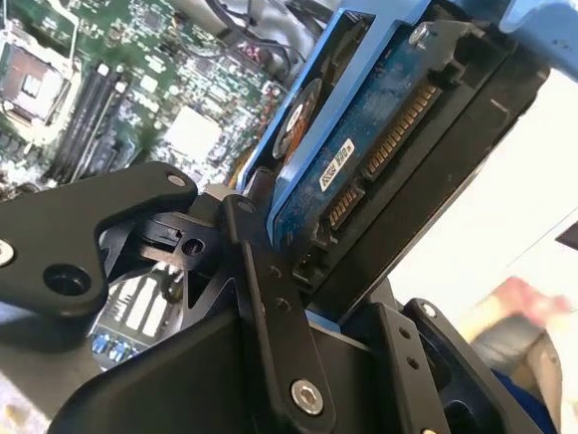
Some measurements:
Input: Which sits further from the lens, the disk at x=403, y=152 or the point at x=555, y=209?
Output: the point at x=555, y=209
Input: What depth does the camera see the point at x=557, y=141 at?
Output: 0.46 m
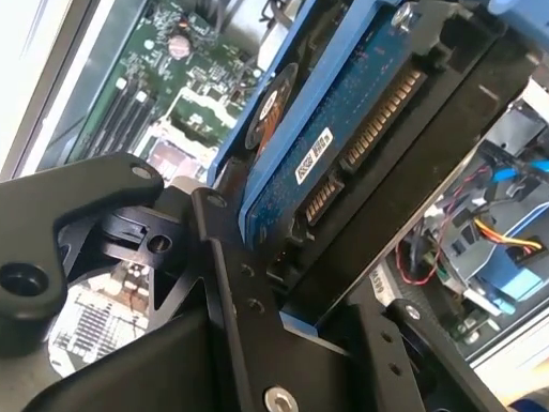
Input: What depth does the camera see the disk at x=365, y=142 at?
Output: 0.09 m
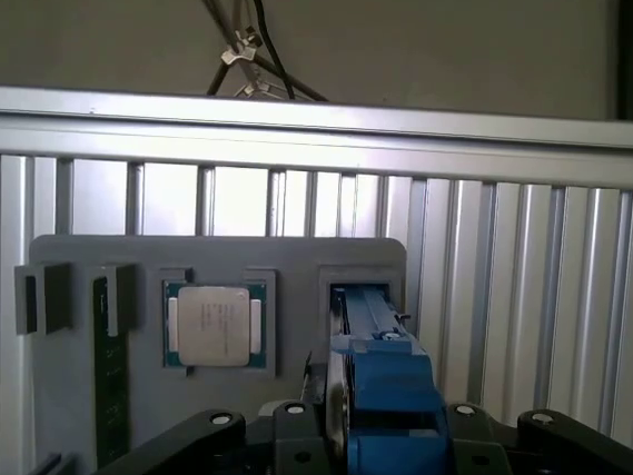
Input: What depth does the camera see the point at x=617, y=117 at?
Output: 1.03 m
